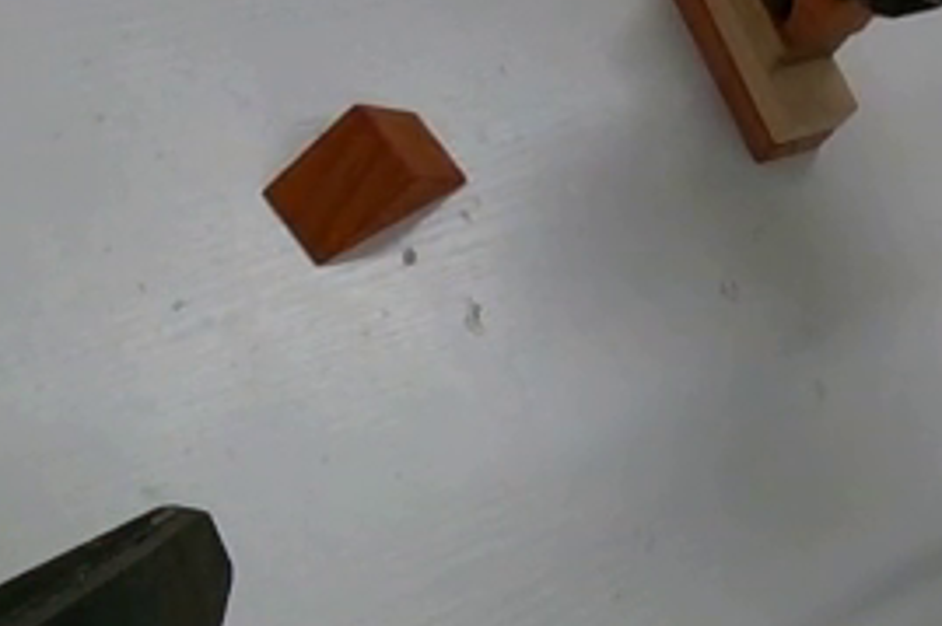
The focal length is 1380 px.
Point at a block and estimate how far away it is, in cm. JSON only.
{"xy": [372, 169], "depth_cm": 40.1}
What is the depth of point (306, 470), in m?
0.388
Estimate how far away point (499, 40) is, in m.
0.461
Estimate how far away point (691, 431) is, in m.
0.439
